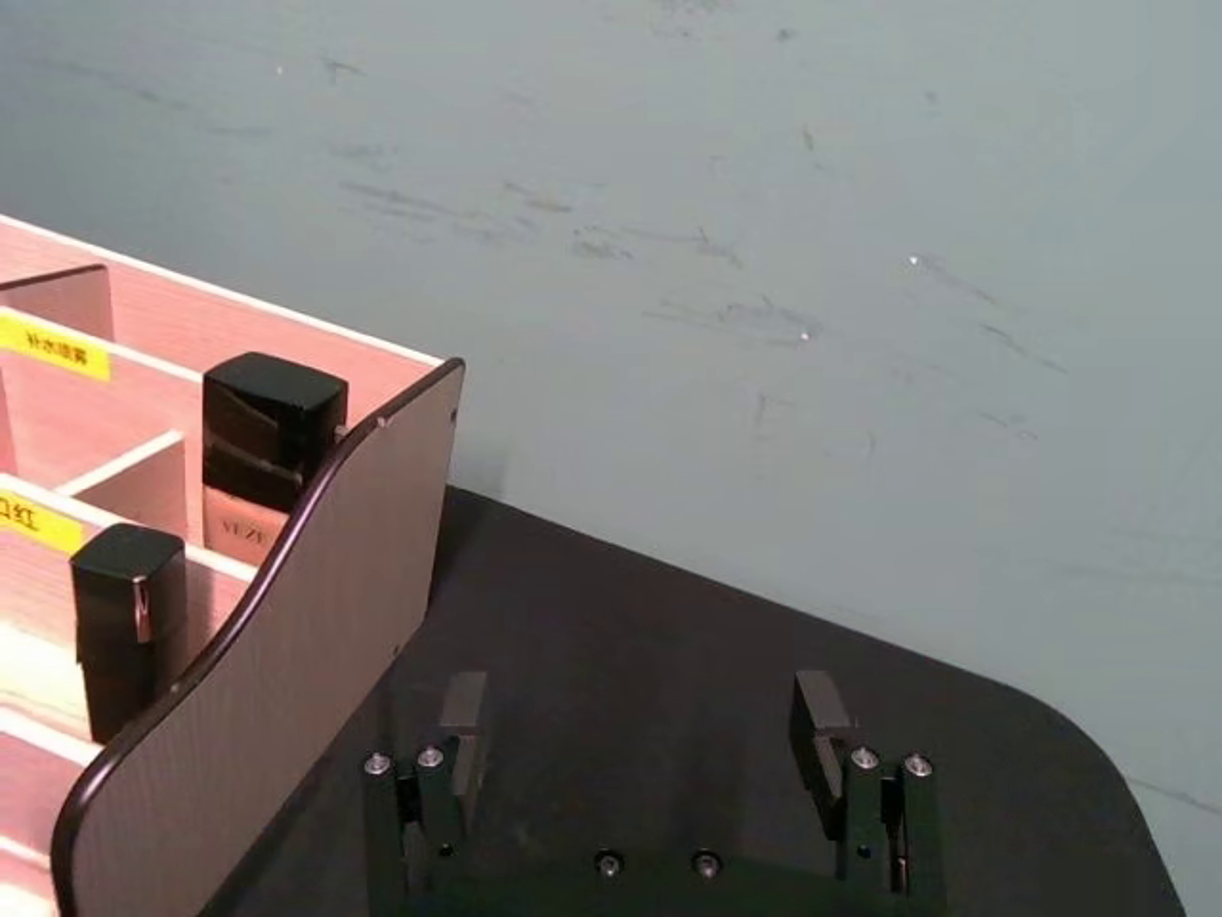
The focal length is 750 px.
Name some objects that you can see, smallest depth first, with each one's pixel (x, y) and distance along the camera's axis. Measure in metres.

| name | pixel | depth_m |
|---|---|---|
| black cap bottle | [270, 423] | 0.228 |
| wooden organizer shelf | [104, 354] | 0.272 |

